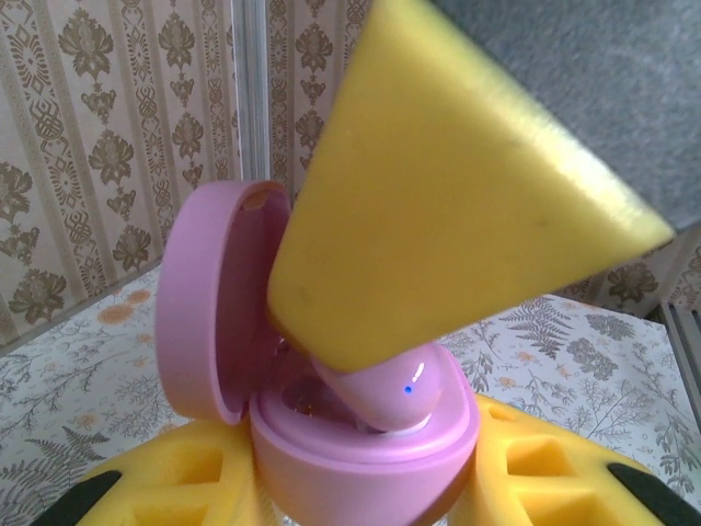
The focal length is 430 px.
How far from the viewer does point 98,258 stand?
58.4 cm

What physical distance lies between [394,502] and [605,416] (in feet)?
1.59

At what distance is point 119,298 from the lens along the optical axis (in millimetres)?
562

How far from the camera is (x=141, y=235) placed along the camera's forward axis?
64.4 centimetres

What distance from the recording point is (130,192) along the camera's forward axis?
0.60m

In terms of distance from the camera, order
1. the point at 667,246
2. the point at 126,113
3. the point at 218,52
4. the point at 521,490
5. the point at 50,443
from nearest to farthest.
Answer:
1. the point at 521,490
2. the point at 50,443
3. the point at 126,113
4. the point at 667,246
5. the point at 218,52

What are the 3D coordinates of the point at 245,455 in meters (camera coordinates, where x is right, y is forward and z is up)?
(-0.016, 0.064, -0.029)

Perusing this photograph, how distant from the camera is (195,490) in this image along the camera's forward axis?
57mm

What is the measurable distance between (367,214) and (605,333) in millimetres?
636

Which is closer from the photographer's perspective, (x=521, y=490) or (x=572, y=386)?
(x=521, y=490)

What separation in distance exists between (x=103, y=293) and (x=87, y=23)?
338mm

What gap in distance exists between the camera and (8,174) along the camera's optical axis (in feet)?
1.50

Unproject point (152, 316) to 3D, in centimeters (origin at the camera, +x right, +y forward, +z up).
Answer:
(-25.4, 53.6, -6.6)

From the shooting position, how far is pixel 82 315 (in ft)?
1.73

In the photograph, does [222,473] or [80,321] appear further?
[80,321]

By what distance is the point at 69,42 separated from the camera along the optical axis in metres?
0.48

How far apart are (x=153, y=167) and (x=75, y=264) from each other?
0.18 m
